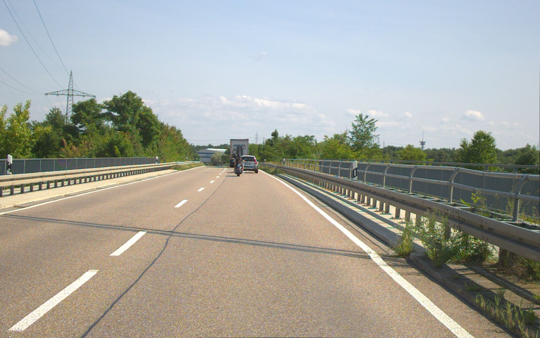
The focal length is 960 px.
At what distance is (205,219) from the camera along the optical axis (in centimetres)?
2224

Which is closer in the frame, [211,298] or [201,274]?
[211,298]

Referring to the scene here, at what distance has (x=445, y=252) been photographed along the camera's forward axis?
1308cm

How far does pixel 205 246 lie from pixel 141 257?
6.04ft

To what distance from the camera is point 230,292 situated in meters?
10.9

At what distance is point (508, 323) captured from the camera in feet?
28.2

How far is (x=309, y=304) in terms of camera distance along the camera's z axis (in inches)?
399

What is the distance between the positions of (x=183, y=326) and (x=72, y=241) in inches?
327

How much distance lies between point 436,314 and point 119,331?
319 centimetres

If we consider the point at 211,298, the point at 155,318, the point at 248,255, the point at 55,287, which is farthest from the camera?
the point at 248,255

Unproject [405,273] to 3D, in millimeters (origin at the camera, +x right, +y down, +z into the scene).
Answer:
(1835, 1428, 12910)

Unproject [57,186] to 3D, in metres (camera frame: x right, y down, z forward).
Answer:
(-7.52, 0.76, 34.37)

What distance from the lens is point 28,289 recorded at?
1110 centimetres

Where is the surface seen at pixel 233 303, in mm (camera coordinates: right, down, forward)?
(-371, 1450, 10245)

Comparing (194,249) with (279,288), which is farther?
(194,249)

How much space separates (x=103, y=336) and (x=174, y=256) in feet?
20.6

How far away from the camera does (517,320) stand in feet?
27.2

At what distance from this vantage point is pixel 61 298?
10423 millimetres

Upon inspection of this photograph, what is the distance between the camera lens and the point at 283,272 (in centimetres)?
1271

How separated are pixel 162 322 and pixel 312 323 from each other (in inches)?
54.7

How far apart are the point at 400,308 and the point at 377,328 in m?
1.21

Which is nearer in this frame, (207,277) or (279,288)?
(279,288)

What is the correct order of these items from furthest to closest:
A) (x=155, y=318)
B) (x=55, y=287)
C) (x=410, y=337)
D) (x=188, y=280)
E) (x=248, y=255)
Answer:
(x=248, y=255), (x=188, y=280), (x=55, y=287), (x=155, y=318), (x=410, y=337)
